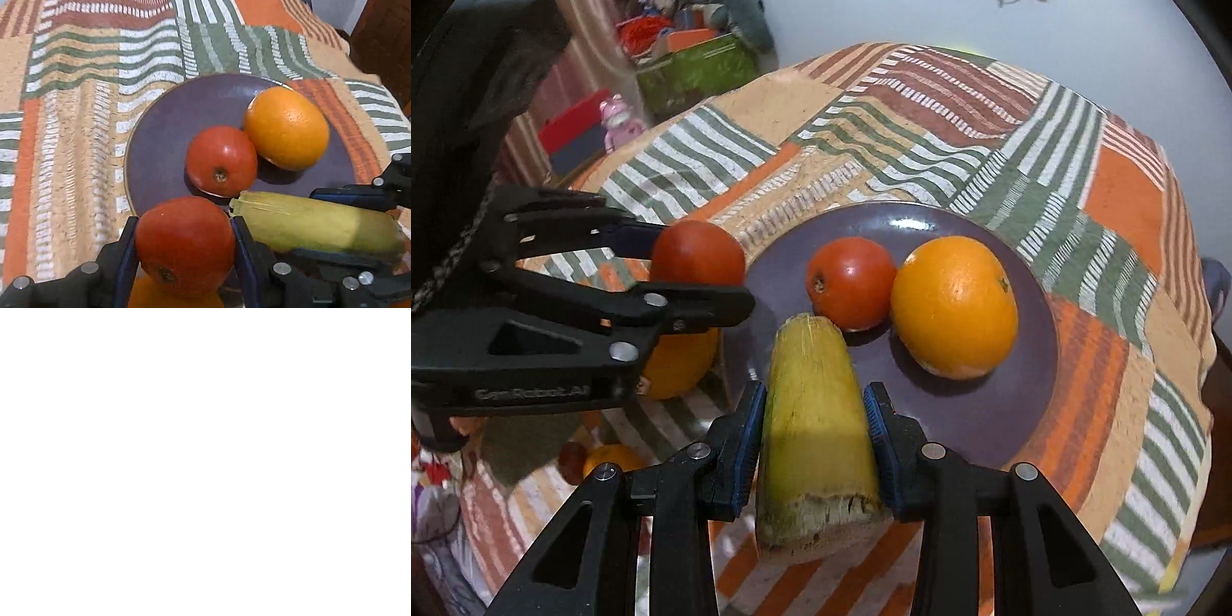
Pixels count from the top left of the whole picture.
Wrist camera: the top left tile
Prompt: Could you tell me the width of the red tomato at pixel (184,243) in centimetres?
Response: 4.2cm

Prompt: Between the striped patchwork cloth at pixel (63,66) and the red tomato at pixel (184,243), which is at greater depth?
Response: the striped patchwork cloth

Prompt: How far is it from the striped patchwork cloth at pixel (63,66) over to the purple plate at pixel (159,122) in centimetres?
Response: 13.7cm

